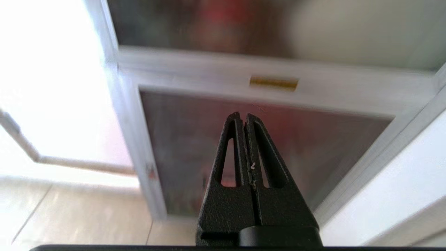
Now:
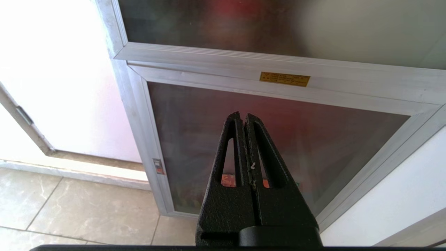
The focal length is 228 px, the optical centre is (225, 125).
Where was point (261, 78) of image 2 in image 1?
[251, 83]
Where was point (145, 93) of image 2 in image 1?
[136, 99]
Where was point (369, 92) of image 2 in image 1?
[355, 94]
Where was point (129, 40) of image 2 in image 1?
[119, 47]
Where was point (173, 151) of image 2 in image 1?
[165, 156]
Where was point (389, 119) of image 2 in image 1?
[375, 121]
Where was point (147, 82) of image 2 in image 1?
[139, 88]
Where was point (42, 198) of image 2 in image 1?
[30, 207]
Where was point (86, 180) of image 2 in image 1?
[76, 188]
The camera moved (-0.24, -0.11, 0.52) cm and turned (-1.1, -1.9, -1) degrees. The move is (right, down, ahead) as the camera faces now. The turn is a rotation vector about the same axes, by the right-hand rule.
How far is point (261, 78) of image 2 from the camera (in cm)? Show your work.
Same point in image 1: (251, 83)
Lens distortion: small
With the camera's turn undone = (251, 83) rotated by (1.1, 1.9, 1) degrees = (260, 79)
Parallax in x = 260 - 261 = -1 px, too small to triangulate
Estimated depth ~ 42.4 cm
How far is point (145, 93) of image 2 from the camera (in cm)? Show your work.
Same point in image 1: (136, 99)
Lens distortion: small
With the camera's turn undone = (136, 99) rotated by (1.1, 1.9, 1) degrees = (145, 93)
Parallax in x = 145 - 145 = 0 px, too small to triangulate
Estimated depth ~ 49.6 cm
